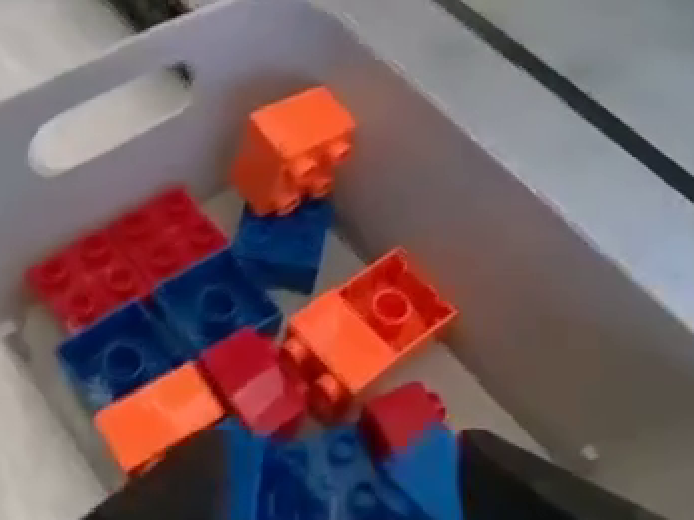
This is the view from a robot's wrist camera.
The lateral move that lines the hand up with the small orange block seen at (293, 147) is 0.7 cm left.
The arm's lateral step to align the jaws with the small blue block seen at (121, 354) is 6.1 cm left.
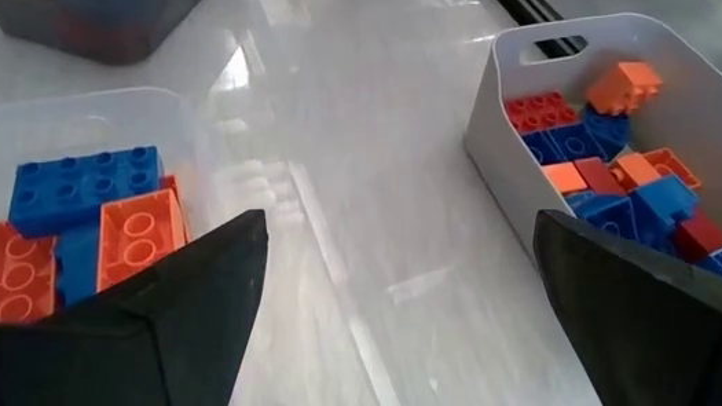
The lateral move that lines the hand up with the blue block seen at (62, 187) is 15.1 cm left.
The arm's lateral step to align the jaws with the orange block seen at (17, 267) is 16.8 cm left.
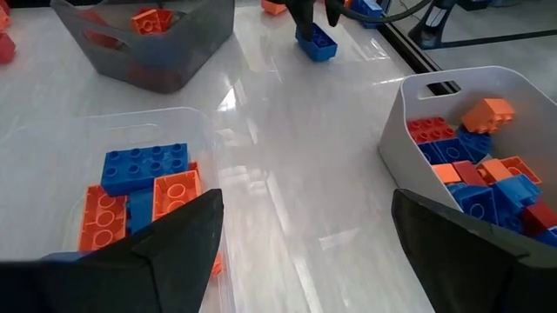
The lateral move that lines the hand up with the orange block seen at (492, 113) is 20.0 cm right.
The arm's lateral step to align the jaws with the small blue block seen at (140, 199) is 11.7 cm left.
